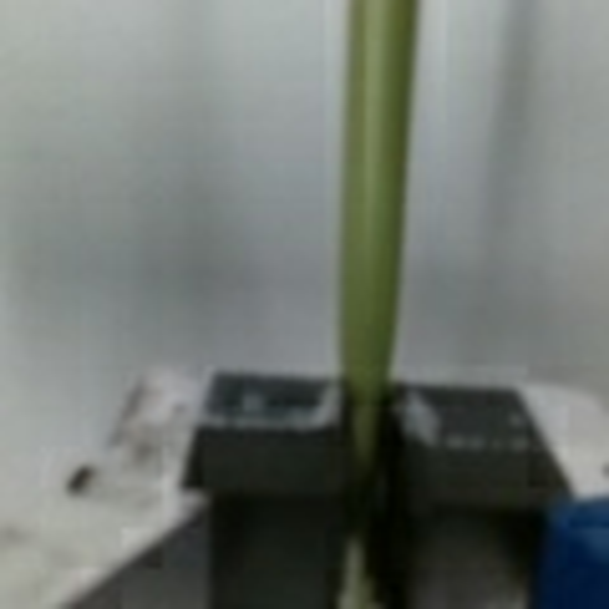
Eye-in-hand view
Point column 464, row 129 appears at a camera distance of 4.9 in.
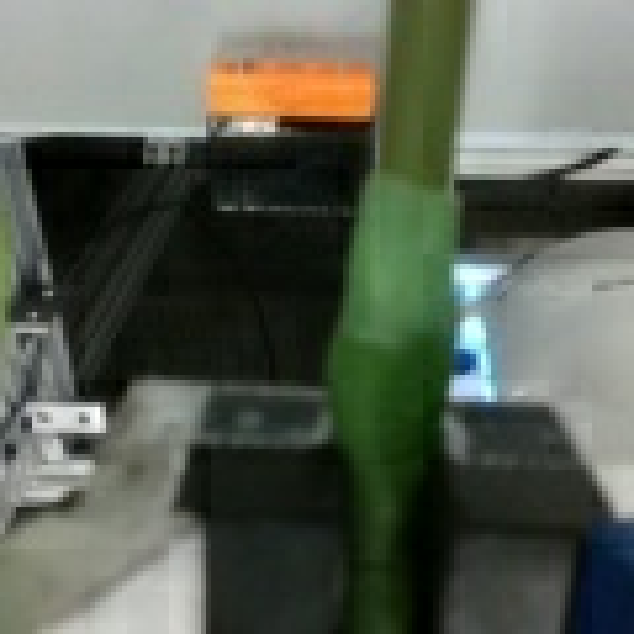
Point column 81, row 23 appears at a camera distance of 11.1 in.
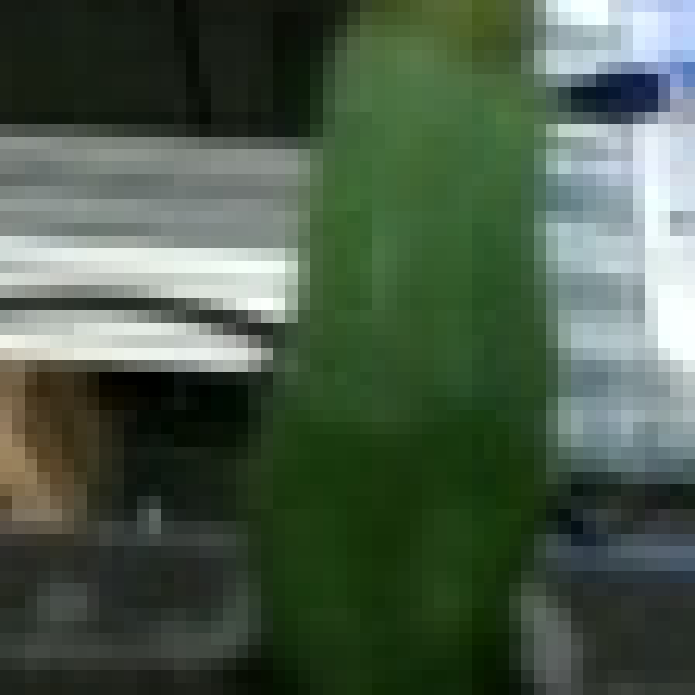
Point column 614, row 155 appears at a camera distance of 19.0 in.
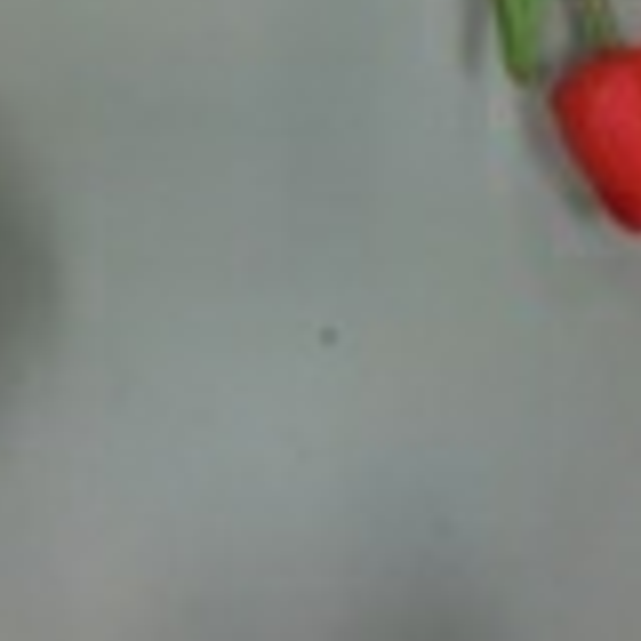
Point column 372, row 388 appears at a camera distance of 13.6 in.
